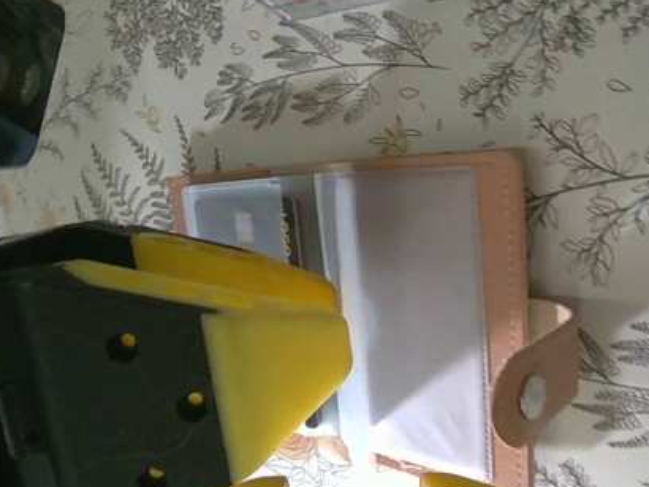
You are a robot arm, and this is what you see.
> Between the spot at [159, 456] and the spot at [502, 411], what's the distance, in centimeters? Answer in JSON.
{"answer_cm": 7.6}
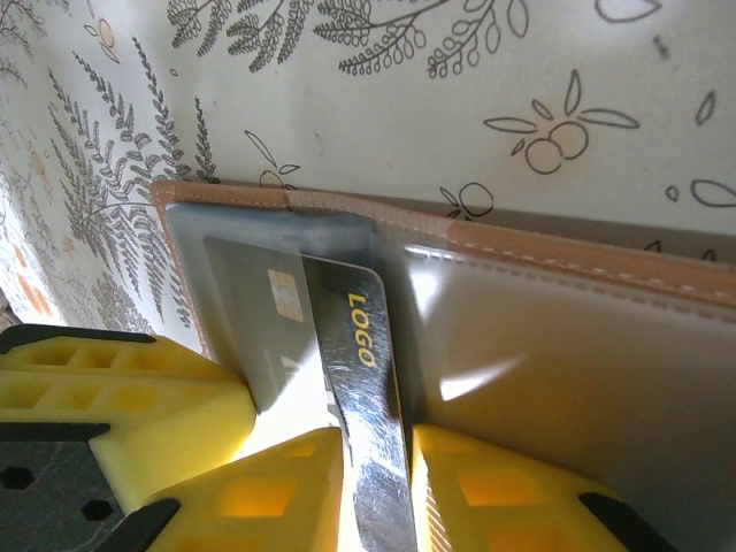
> Between the spot at [154, 260] and the spot at [537, 489], what's the distance, in centimeters? Answer in JSON.
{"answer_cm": 15.3}
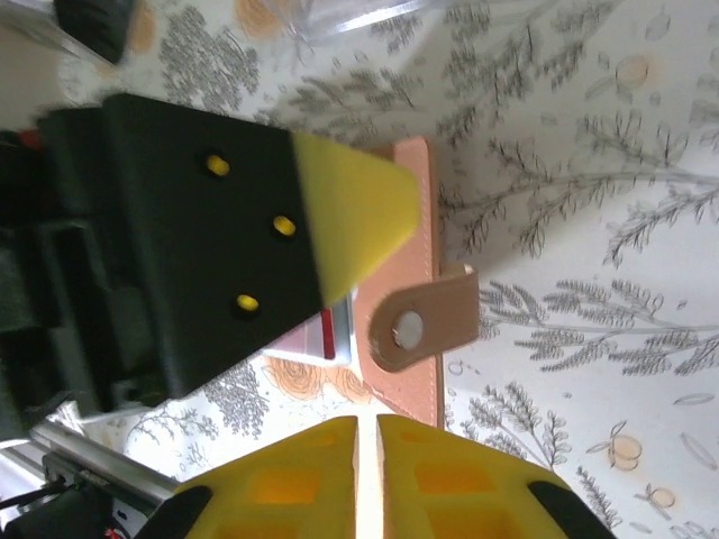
> Between the spot at [661, 375] and the spot at [581, 96], what's the distance, in centimeters? Answer in JSON.
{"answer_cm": 10.2}
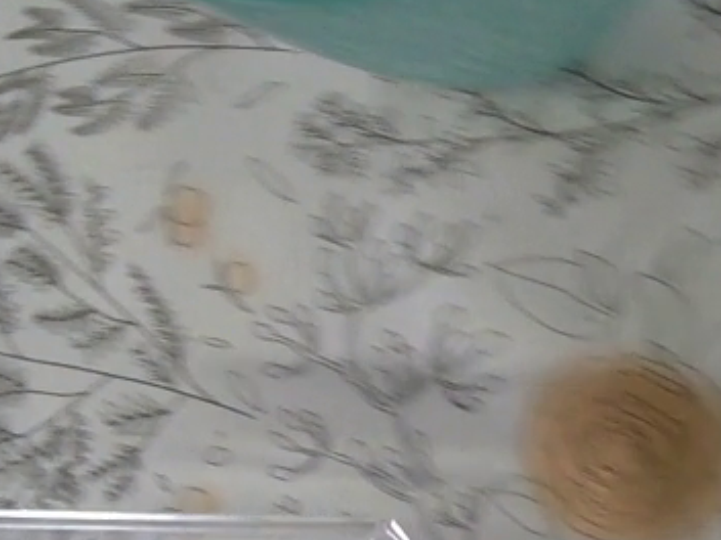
> Between the spot at [238, 518] and the spot at [334, 95], what's the distance, in centimeters? Answer in JSON.
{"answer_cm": 9.7}
